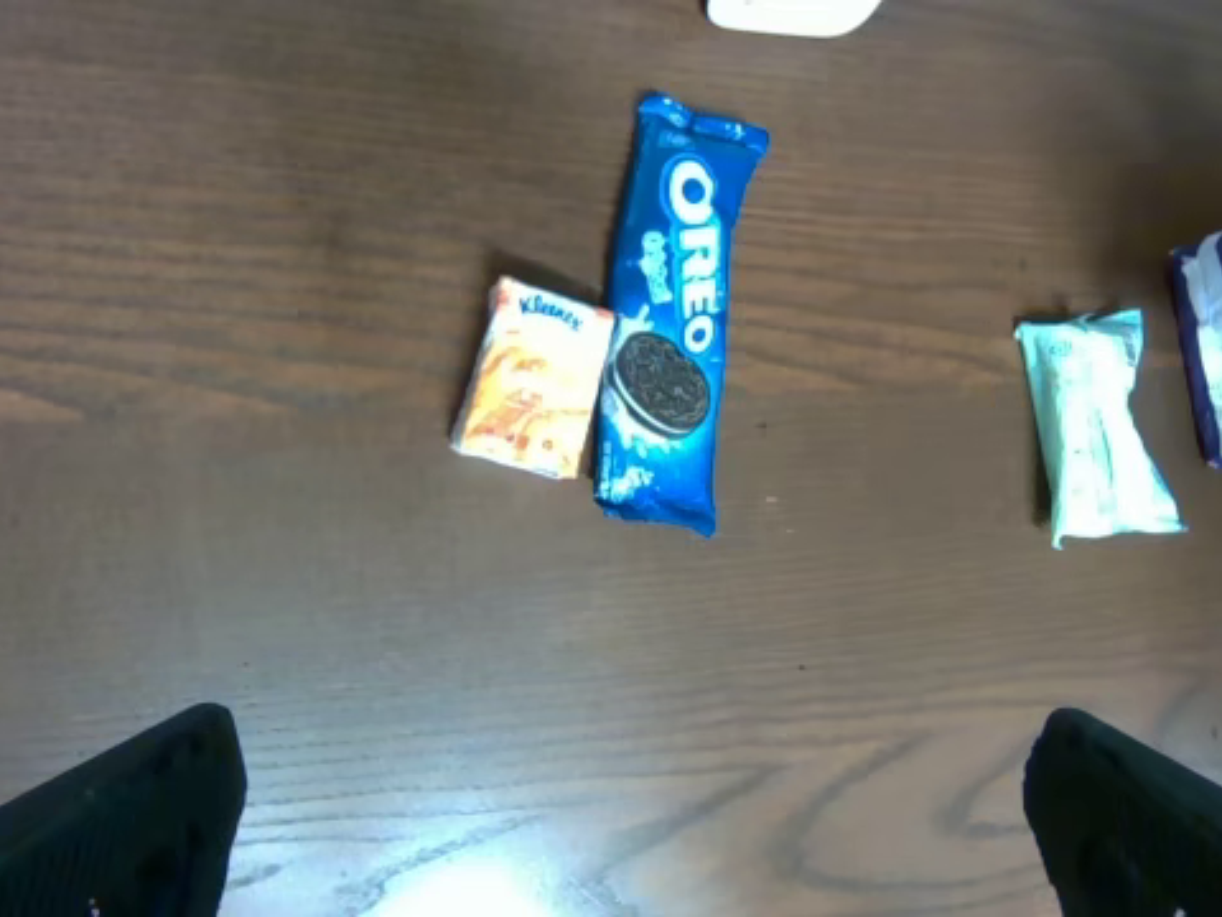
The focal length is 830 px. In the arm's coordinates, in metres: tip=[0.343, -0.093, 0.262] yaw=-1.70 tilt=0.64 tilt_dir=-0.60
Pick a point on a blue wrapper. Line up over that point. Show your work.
Blue wrapper: at (701, 151)
Where the gripper would land: (419, 598)
Error right in the picture: about 0.117 m
Error up in the picture: about 0.206 m
Picture right, in the arm's axes = (cos(yaw), sin(yaw)) = (cos(-1.70), sin(-1.70)) = (-0.129, -0.992)
Picture up, in the arm's axes = (-sin(yaw), cos(yaw)) = (0.992, -0.129)
Move = error right * picture right + error up * picture up = 0.117 * (-0.129, -0.992) + 0.206 * (0.992, -0.129) = (0.189, -0.143) m
Goal = tip + move = (0.343, -0.093) + (0.189, -0.143) = (0.532, -0.236) m
Distance to move = sqrt(0.189^2 + (-0.143)^2) = 0.237 m
Already lined up (within 0.02 m)? 0.237 >= 0.02, so no
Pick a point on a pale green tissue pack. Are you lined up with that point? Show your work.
Pale green tissue pack: at (1108, 485)
Where the gripper would land: (419, 598)
Error right in the picture: about 0.358 m
Error up in the picture: about 0.059 m
Picture right, in the arm's axes = (cos(yaw), sin(yaw)) = (cos(-1.70), sin(-1.70)) = (-0.129, -0.992)
Picture up, in the arm's axes = (-sin(yaw), cos(yaw)) = (0.992, -0.129)
Move = error right * picture right + error up * picture up = 0.358 * (-0.129, -0.992) + 0.059 * (0.992, -0.129) = (0.012, -0.363) m
Goal = tip + move = (0.343, -0.093) + (0.012, -0.363) = (0.355, -0.456) m
Distance to move = sqrt(0.012^2 + (-0.363)^2) = 0.363 m
Lined up (within 0.02 m)? 0.363 >= 0.02, so no
